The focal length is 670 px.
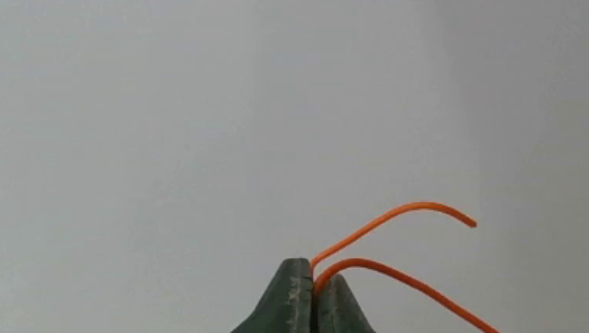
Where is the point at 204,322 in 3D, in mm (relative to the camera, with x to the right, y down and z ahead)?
(-64, 113, 483)

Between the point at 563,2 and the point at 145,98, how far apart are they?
31.8cm

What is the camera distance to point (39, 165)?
49.7cm

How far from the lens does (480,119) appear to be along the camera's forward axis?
494 mm

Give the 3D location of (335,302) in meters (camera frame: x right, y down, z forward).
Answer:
(0.008, 0.025, 0.121)

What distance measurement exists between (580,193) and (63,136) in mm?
382

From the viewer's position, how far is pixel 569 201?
0.487 meters

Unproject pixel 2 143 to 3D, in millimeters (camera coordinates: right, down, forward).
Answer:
(-212, -16, 498)

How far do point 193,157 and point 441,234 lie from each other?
0.620 ft

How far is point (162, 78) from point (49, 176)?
4.30 inches

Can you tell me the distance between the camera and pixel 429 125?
0.495 metres

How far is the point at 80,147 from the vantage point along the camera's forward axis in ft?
1.632

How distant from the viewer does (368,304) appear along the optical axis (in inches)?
18.99

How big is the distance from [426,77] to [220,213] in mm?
182

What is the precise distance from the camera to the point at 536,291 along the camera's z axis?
1.579 ft

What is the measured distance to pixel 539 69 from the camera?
0.496 metres

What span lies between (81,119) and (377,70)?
220 millimetres

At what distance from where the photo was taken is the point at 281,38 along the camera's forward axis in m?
0.503
